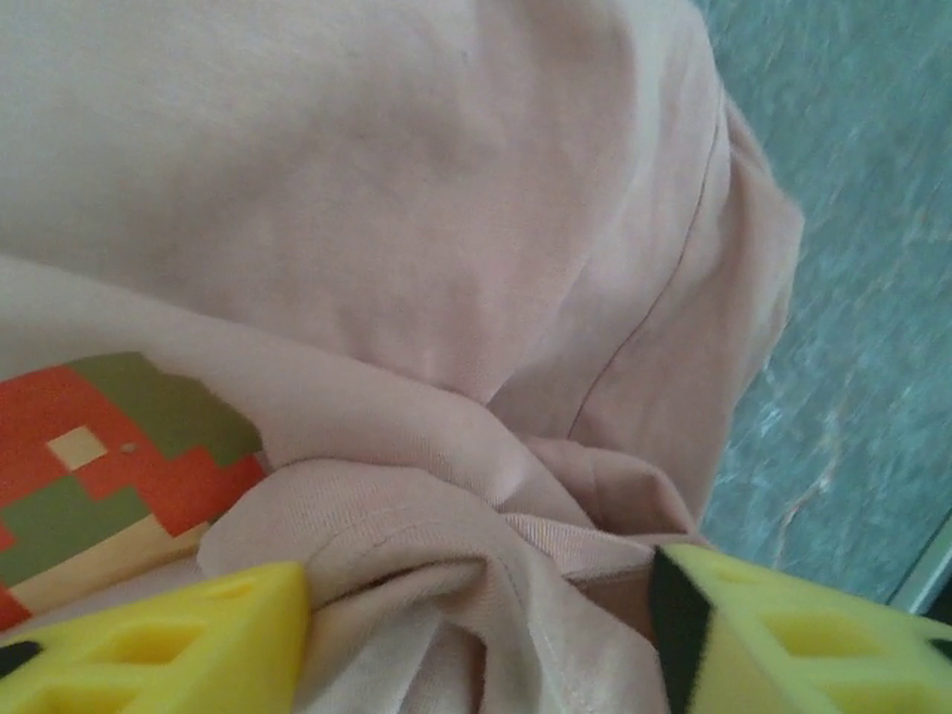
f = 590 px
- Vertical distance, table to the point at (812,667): 0.122 metres.
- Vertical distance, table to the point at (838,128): 0.000 metres.
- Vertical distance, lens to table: 0.160 metres.
